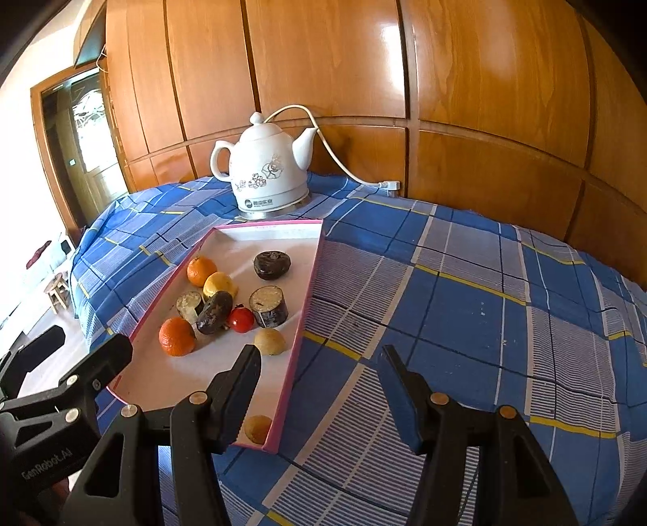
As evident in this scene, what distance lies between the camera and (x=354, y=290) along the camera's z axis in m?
0.283

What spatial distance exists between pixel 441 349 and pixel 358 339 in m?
0.084

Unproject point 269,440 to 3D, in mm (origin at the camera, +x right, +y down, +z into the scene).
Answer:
(-32, 104, 138)

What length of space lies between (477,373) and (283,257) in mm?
250

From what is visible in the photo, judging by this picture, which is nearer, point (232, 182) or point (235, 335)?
point (235, 335)

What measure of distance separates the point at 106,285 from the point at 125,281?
0.083 metres

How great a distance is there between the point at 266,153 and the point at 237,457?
1.396 ft

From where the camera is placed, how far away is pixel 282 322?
248 mm

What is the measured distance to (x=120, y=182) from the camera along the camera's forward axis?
2.129 m

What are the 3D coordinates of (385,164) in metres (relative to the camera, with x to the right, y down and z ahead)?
(0.142, -0.250, 0.472)

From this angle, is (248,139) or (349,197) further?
(349,197)

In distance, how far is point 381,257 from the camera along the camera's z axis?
0.324 m

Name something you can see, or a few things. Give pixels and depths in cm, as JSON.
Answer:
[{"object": "cloth", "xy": [465, 304], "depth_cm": 25.2}]

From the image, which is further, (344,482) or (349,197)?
(349,197)

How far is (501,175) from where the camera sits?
34.9 cm

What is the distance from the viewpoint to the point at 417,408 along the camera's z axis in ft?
0.232

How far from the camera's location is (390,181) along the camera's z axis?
470 millimetres

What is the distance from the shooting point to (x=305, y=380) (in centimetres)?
20.2
